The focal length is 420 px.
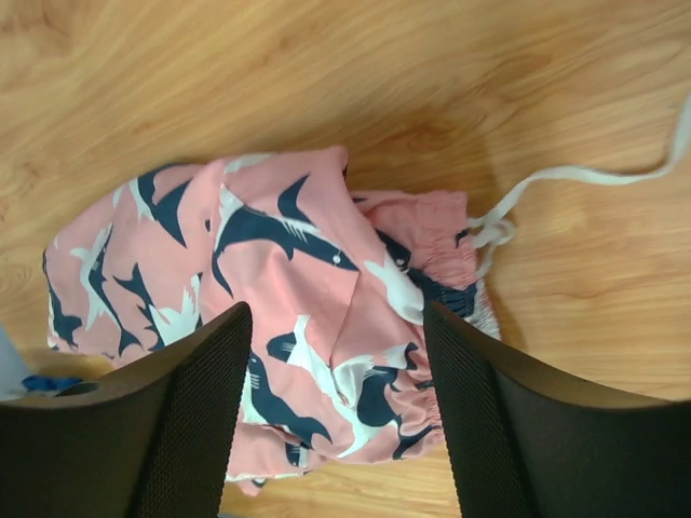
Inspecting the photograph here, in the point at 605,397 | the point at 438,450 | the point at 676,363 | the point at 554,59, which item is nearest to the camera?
the point at 605,397

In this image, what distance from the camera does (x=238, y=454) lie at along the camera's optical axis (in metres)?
0.393

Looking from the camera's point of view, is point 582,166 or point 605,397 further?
point 582,166

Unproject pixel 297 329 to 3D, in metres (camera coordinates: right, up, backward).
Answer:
(-0.023, -0.039, -0.224)

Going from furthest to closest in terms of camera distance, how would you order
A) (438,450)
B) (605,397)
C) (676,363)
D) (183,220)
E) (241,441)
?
(241,441) → (438,450) → (183,220) → (676,363) → (605,397)

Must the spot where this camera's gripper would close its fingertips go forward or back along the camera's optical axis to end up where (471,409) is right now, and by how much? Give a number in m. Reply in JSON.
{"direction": "back", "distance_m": 0.053}

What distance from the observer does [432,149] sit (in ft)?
0.785

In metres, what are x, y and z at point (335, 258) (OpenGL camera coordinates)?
(-0.003, -0.001, -0.199)

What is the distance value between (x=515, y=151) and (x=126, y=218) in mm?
289

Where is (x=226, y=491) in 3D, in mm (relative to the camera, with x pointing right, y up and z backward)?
(-139, -284, -502)

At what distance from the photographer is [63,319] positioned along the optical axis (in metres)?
0.441

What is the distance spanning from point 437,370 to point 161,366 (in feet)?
0.264

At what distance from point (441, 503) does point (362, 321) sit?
0.780ft

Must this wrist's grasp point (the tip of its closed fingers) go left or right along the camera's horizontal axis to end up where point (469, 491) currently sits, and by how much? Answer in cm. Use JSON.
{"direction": "right", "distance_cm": 3.1}

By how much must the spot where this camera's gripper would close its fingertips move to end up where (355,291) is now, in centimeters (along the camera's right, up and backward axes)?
(0.8, 0.4, -5.2)

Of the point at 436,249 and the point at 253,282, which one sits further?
the point at 253,282

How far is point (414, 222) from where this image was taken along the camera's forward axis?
0.200m

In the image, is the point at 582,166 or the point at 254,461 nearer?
the point at 582,166

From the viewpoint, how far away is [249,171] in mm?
224

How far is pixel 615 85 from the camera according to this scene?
7.52 inches

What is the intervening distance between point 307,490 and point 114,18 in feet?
1.481

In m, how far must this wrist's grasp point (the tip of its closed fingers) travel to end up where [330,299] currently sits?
0.057

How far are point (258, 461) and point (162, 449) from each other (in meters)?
0.349

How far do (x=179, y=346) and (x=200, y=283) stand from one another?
19.0 centimetres

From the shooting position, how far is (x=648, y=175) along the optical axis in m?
0.194

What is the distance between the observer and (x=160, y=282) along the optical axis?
334 mm

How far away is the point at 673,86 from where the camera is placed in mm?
183
